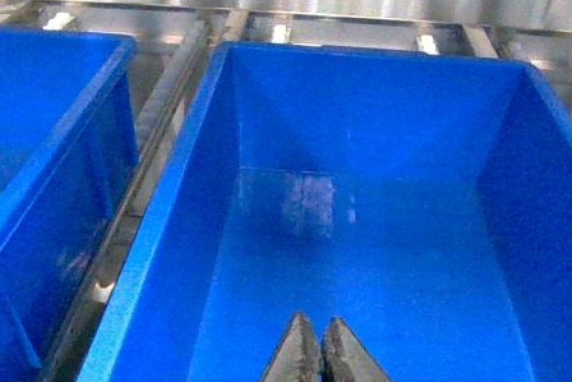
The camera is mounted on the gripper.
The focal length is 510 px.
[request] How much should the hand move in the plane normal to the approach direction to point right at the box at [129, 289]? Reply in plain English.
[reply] To center the box at [129, 289] on the tool axis, the gripper moves 99 mm left and 135 mm down.
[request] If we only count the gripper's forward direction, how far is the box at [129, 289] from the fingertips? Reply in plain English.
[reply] The fingertips would draw even with the box at [129, 289] after a forward move of 187 mm.
